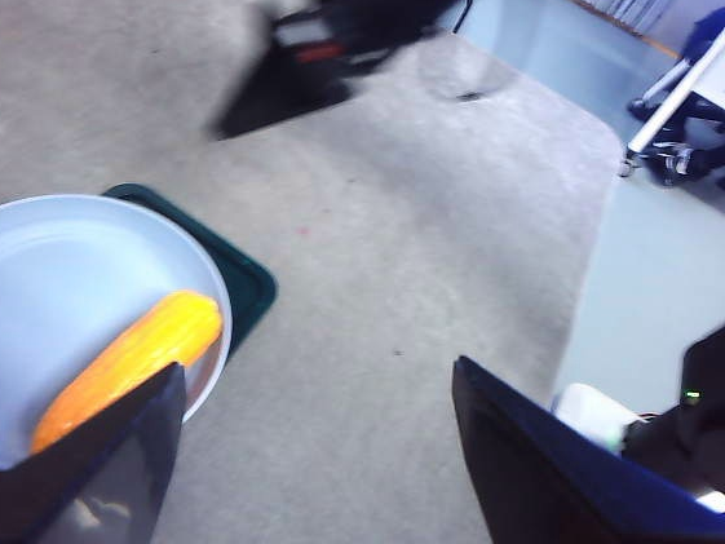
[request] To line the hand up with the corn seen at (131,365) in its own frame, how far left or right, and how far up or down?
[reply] left 11.8 centimeters, down 13.1 centimeters
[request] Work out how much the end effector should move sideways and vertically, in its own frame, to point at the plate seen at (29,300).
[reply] left 20.5 centimeters, down 11.6 centimeters
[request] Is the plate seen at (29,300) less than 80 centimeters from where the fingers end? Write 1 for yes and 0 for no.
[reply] 1
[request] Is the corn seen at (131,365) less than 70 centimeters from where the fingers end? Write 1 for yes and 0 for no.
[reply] 1
